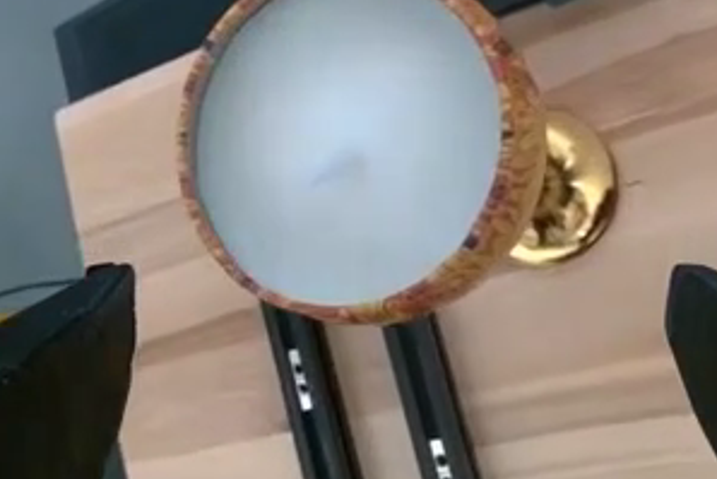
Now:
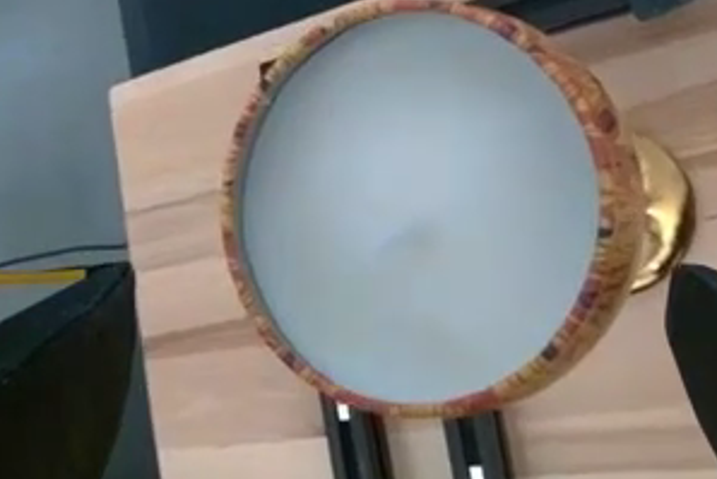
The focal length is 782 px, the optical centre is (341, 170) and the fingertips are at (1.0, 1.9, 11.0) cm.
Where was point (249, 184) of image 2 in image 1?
[200, 133]
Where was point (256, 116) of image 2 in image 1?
[203, 74]
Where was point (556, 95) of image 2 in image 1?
[457, 24]
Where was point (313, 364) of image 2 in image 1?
[266, 286]
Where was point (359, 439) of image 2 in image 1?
[322, 424]
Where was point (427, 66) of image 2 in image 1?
[351, 18]
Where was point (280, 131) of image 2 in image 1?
[226, 86]
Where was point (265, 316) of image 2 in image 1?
[222, 249]
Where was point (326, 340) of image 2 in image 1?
[277, 266]
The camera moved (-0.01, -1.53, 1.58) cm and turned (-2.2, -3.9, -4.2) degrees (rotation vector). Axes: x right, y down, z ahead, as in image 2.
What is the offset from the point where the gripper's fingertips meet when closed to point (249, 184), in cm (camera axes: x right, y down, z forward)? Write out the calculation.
Match in image 1: (200, 133)
Lens distortion: small
Without the rotation = (200, 133) rotated by (2.2, 3.9, 4.2) degrees = (258, 95)
Disparity in y = 95 - 184 = -89 px
Pixels from centre = 95 - 170 = -75 px
Depth = (focal length * move down - pixels from centre * move ahead) / disparity = (782 * (-1.53) - (-75) * 1.58) / (-89) = (-1196.46 - (-118.5)) / (-89) = -1077.96 / (-89) = 12.1 cm
Right of the camera = (x - centre x) * depth / focal length = (249 - 341) * 12.1 / 782 = -1.4 cm
Down from the camera = (y - centre y) * depth / focal length = (184 - 170) * 12.1 / 782 = 0.2 cm
From the fingertips = (right, down, depth) - fingertips = (-1.4, 0.2, 12.1) - (1.0, 1.9, 11.0) = (-2.4, -1.7, 1.1) cm
Is that point where the fingertips would close? no
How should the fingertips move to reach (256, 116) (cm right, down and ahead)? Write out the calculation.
Match in image 1: (203, 74)
Lens distortion: small
Without the rotation = (203, 74) rotated by (2.2, 3.9, 4.2) degrees = (265, 37)
Disparity in y = 37 - 116 = -79 px
Pixels from centre = 37 - 170 = -133 px
Depth = (focal length * move down - pixels from centre * move ahead) / disparity = (782 * (-1.53) - (-133) * 1.58) / (-79) = (-1196.46 - (-210.14)) / (-79) = -986.32 / (-79) = 12.5 cm
Right of the camera = (x - centre x) * depth / focal length = (256 - 341) * 12.5 / 782 = -1.4 cm
Down from the camera = (y - centre y) * depth / focal length = (116 - 170) * 12.5 / 782 = -0.9 cm
From the fingertips = (right, down, depth) - fingertips = (-1.4, -0.9, 12.5) - (1.0, 1.9, 11.0) = (-2.4, -2.8, 1.5) cm
Is that point where the fingertips would close? no
